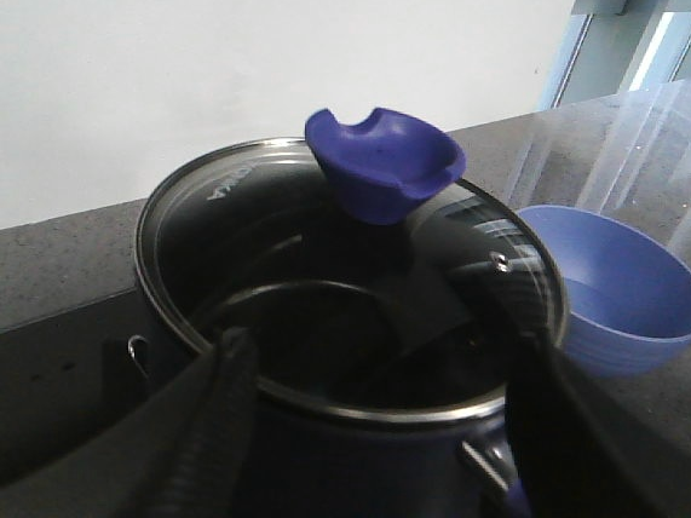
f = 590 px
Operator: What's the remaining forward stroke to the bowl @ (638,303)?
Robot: 31.2 centimetres
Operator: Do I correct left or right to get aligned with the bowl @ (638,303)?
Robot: Right
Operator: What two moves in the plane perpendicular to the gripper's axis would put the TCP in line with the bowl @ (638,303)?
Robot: 20.0 centimetres right and 16.5 centimetres down
